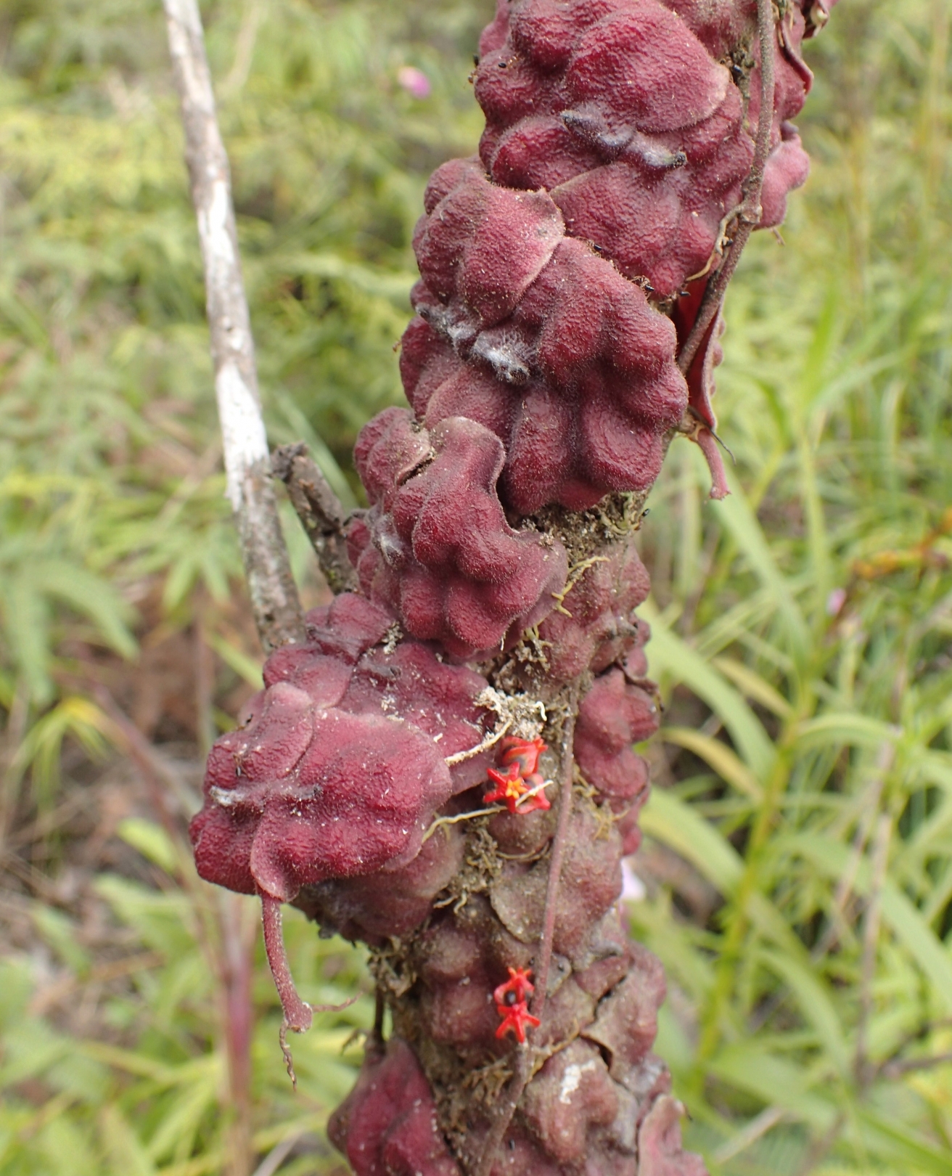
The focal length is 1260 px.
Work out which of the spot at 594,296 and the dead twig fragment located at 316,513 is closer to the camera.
spot at 594,296
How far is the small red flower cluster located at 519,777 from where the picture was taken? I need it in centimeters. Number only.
15
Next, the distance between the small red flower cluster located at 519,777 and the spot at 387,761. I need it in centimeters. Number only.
2
